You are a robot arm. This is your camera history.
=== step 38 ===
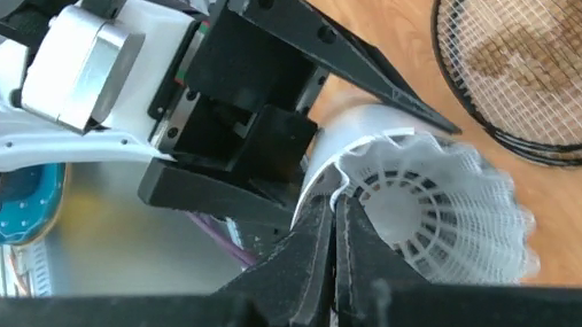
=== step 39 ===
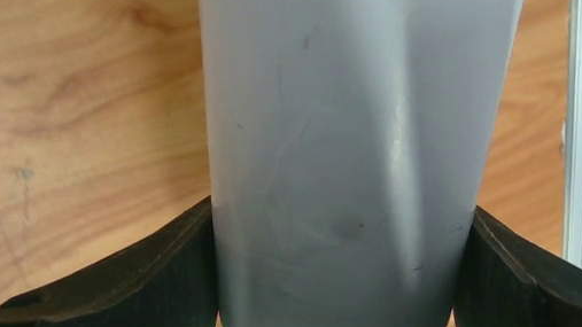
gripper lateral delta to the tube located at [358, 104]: right: 1.0 cm
